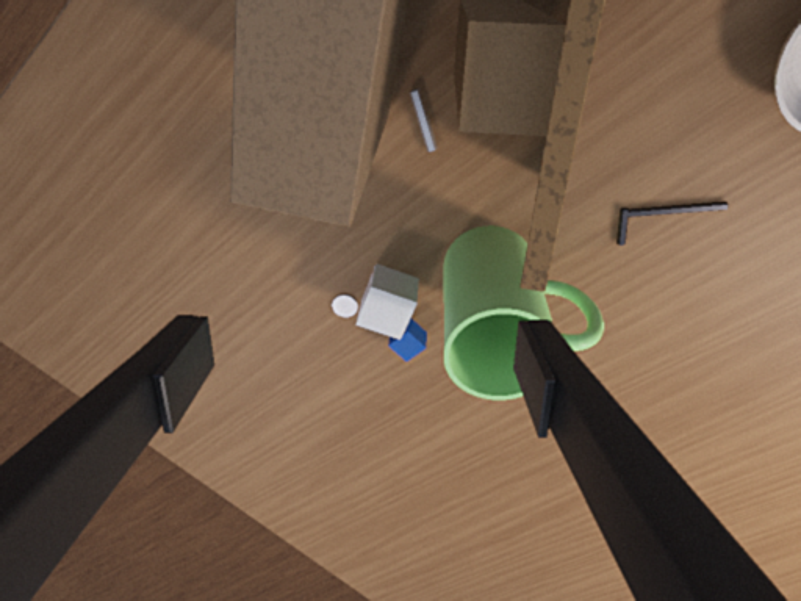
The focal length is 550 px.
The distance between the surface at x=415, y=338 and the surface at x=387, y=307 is 2 inches.
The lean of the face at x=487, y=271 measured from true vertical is 0°.
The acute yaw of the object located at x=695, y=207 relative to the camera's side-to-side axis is 7°.
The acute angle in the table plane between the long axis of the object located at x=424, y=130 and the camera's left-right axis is 72°.
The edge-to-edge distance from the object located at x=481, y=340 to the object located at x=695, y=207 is 2 inches.
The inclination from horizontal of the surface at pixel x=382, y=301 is 1°.
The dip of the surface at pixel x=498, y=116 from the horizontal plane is 0°.
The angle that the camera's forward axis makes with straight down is 32°.
